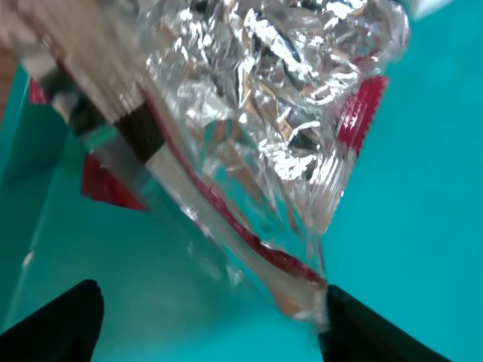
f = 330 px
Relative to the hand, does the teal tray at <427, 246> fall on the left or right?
Right
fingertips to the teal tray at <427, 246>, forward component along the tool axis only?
~1.9 in
